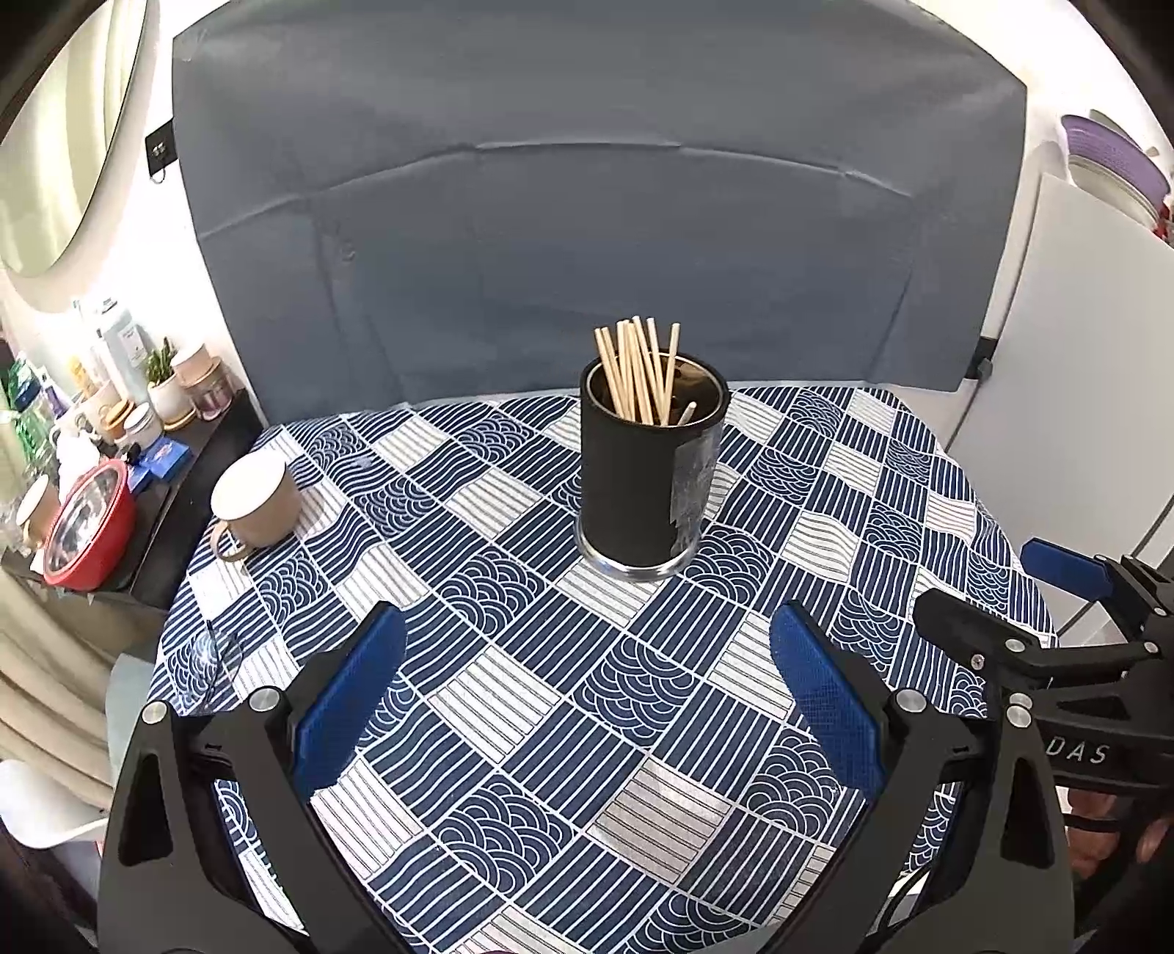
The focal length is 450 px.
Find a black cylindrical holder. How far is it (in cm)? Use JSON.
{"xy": [646, 478], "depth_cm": 30.5}
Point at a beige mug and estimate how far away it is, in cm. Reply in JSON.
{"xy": [254, 494], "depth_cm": 36.1}
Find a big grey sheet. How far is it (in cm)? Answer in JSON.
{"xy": [430, 194], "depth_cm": 37.9}
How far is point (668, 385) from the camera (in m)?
0.339
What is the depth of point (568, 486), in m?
0.465
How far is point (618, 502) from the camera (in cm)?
33.1
